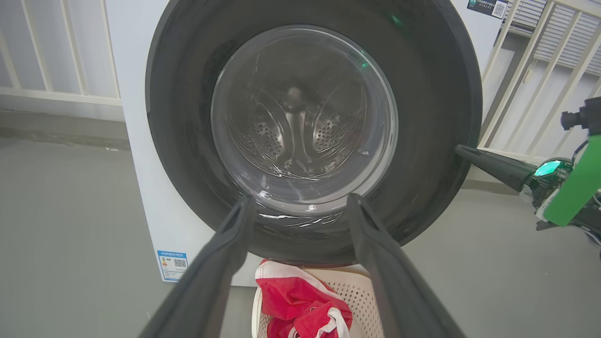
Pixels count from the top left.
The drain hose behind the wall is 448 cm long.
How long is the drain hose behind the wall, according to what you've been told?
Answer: 448 cm
Is it the case that the spot at x=463, y=44 lies farther from the camera than the spot at x=533, y=17? Write 1 for yes and 0 for no.
Answer: 0
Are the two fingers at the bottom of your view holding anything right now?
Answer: No, the two fingers are open with nothing held between them.
Along the viewing direction, how far away is the door at x=188, y=118?
Answer: 0.386m
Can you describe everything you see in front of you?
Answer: A white front-loading washing machine with a large dark round door fills most of the view, standing on a grey floor with pale railings on both sides. Below it is a light-coloured basket with red and white fabric inside. Two dark gripper fingers reach in from the bottom, and a dark arm with a green part is at the right.
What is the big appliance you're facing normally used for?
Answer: Washing clothes
